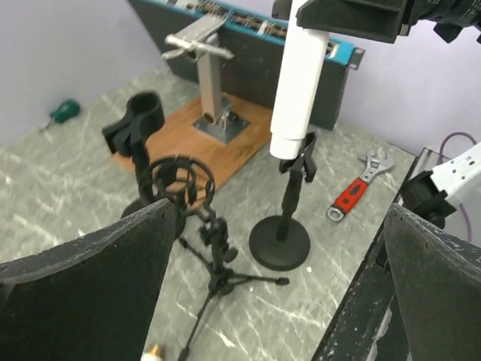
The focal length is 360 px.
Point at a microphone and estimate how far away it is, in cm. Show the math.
Pixel: (302, 73)
Edge pixels: (283, 56), (322, 65)
Size in pixels = √((322 − 283)² + (65 − 56)²) = 40 px
Physical size ≈ 3.1 cm
Depth = focal length × physical size / size in pixels = 360 × 3.1 / 40 = 27.9 cm
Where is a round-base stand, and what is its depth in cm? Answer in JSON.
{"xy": [279, 242], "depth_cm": 62.9}
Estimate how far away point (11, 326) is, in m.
0.063
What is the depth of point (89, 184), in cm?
66.2
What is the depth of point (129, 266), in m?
0.107
